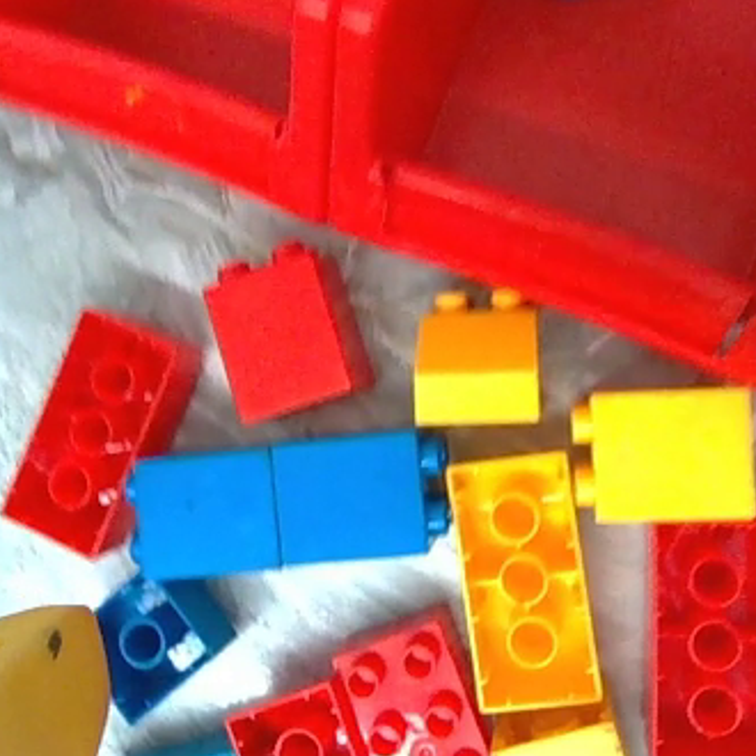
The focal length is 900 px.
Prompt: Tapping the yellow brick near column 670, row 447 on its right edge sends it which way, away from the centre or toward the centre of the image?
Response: toward the centre

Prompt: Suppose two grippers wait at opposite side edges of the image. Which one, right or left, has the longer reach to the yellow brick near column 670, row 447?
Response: left

